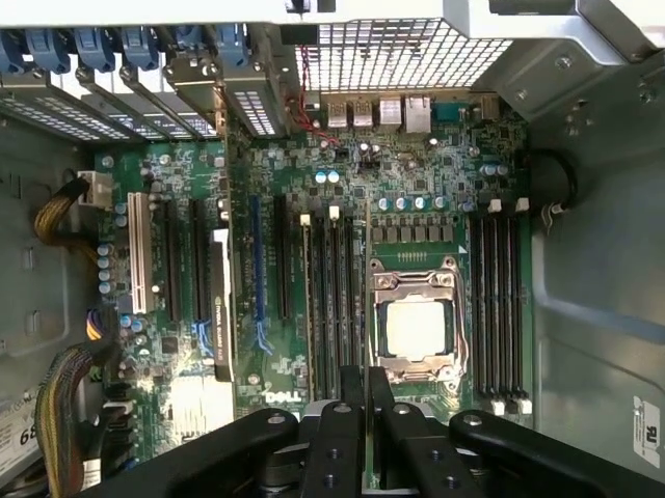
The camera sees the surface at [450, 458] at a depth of 8 centimeters.
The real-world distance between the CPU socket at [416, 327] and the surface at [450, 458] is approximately 22 centimeters.
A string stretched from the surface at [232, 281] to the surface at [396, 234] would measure 13 centimeters.
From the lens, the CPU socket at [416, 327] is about 30 centimeters away.
